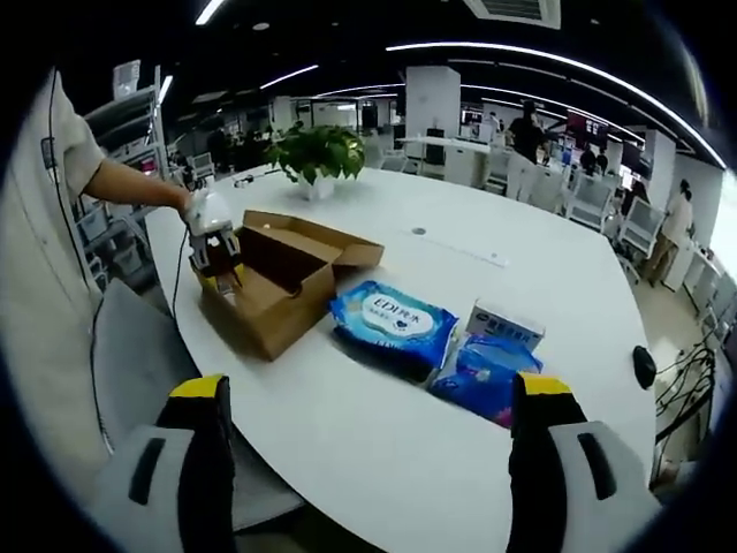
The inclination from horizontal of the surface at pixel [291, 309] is 89 degrees.
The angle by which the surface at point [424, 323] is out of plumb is 83 degrees.
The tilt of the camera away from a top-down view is 53 degrees.
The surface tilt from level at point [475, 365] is 31 degrees.
